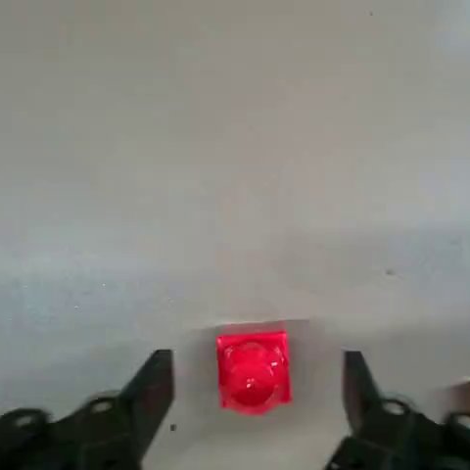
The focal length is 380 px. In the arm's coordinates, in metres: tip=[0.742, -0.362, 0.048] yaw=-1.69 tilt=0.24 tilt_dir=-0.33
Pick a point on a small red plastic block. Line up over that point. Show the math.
Small red plastic block: pixel (253, 363)
Spot straight below the gripper: (259, 361)
Gap right in the image ≈ -0.003 m
Gap up in the image ≈ -0.001 m
Image right, in the arm's axes = (cos(yaw), sin(yaw)) = (cos(-1.69), sin(-1.69)) = (-0.119, -0.993)
Image up, in the arm's axes = (-sin(yaw), cos(yaw)) = (0.993, -0.119)
Move = gap right · image right + gap up · image up = -0.003 · (-0.119, -0.993) + (-0.001) · (0.993, -0.119) = (-0.001, 0.003) m
Goal = tip + move = (0.742, -0.362) + (-0.001, 0.003) = (0.741, -0.359) m
Distance to move = √((-0.001)² + 0.003²) = 0.003 m
Already lined up (within 0.02 m)? 0.003 < 0.02, so yes
